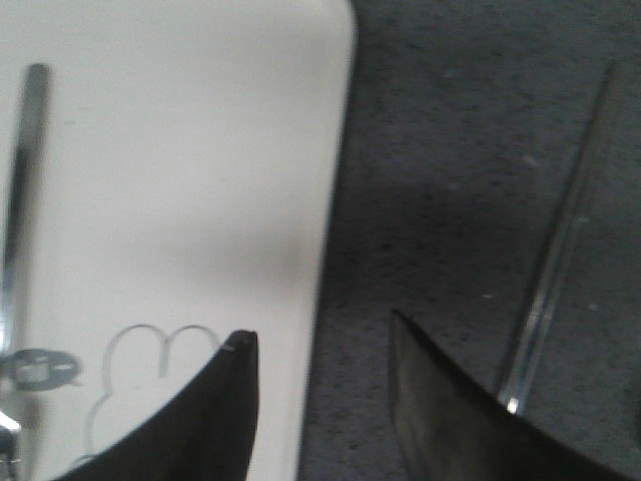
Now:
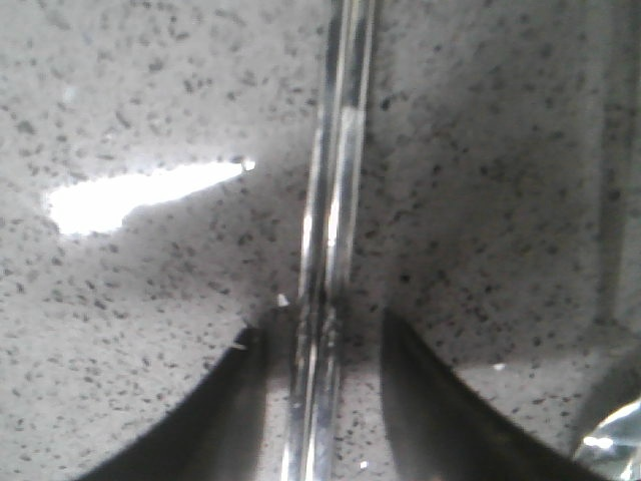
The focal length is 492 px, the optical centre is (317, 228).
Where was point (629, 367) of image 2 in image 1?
out of view
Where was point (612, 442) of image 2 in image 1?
out of view
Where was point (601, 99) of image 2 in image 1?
out of view
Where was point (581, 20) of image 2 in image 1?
out of view
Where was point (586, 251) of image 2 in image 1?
out of view
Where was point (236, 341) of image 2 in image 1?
on the gripper
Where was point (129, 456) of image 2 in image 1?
on the gripper
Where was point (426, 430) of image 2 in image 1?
on the gripper
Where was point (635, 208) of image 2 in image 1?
out of view
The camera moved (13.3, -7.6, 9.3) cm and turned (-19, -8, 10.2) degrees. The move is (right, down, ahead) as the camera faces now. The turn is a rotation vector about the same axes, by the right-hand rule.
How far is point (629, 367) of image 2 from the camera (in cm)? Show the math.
Same point in image 1: out of view, so can't triangulate
Estimated depth ≈ 12.8 cm
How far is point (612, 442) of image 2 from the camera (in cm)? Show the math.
Same point in image 1: out of view, so can't triangulate
Estimated depth ≈ 13.4 cm
